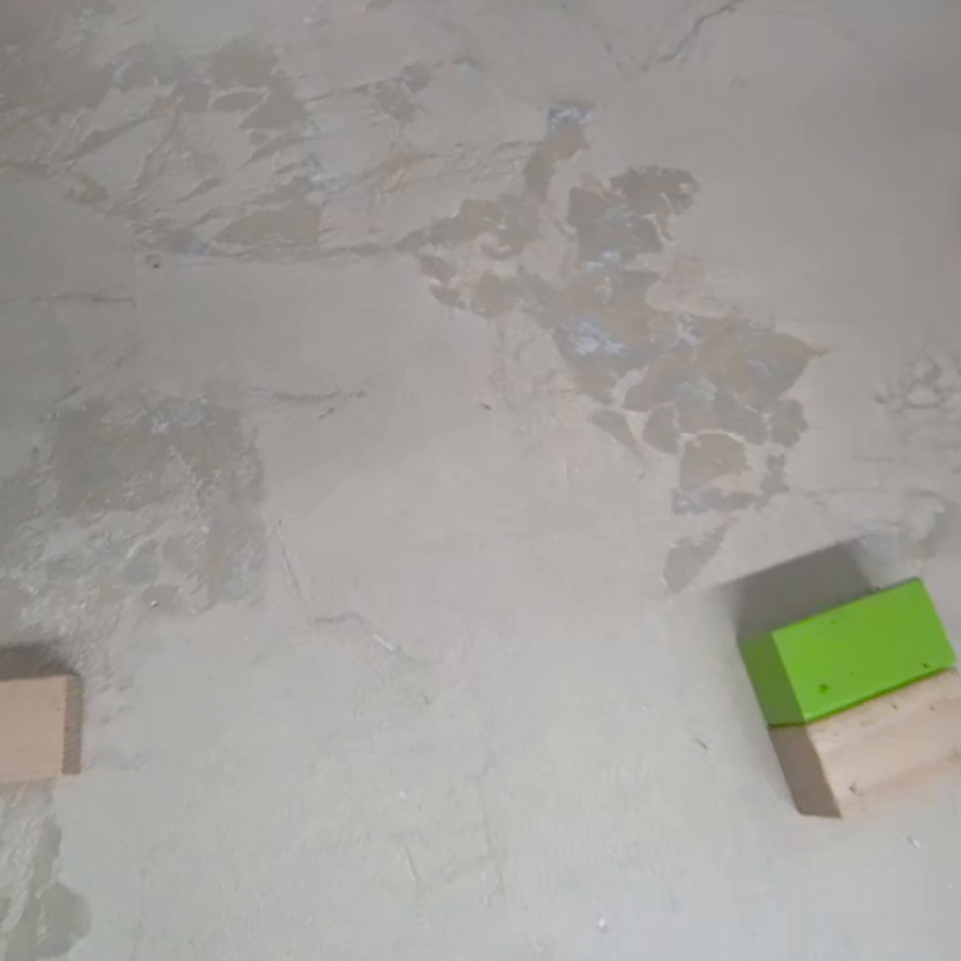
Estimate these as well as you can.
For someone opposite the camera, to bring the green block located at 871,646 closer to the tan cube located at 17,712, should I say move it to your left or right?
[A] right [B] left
[A] right
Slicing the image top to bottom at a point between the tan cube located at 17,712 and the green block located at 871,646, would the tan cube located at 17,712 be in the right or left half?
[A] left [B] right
[A] left
